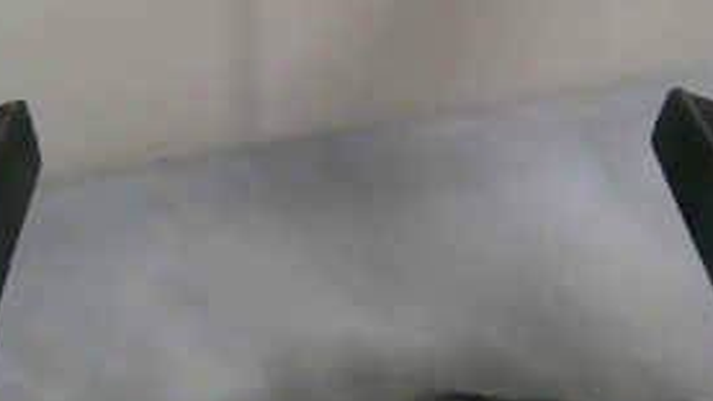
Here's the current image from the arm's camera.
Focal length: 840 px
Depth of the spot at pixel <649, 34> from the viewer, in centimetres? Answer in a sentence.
That's 81.7cm.
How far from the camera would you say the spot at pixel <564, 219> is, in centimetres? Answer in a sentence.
The camera is 92.5cm from the spot at pixel <564, 219>.
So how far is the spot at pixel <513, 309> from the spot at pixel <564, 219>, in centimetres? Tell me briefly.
Around 12.1cm, point to point.
